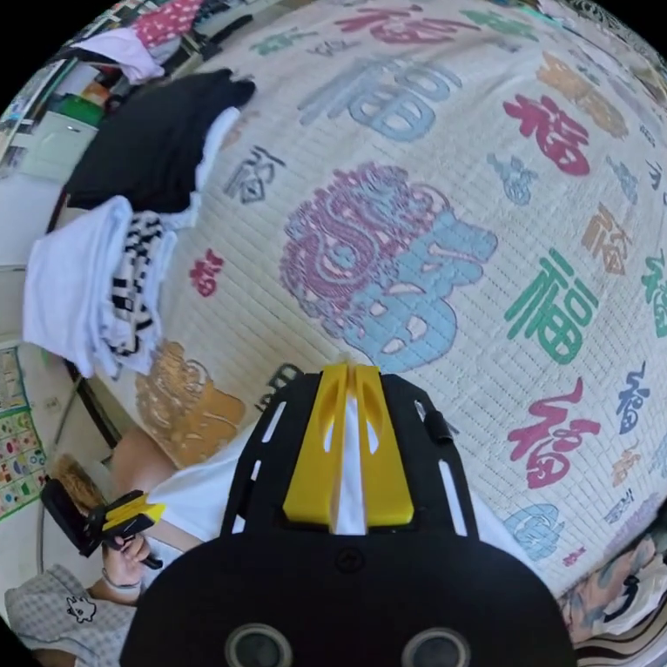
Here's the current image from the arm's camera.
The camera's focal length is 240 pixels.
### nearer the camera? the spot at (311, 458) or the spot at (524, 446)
The spot at (311, 458).

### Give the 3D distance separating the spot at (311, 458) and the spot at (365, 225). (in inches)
~7.2 inches.

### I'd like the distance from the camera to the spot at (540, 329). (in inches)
~6.4 inches.

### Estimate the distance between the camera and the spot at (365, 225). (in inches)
~7.6 inches.

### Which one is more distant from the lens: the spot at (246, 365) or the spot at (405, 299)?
The spot at (246, 365).

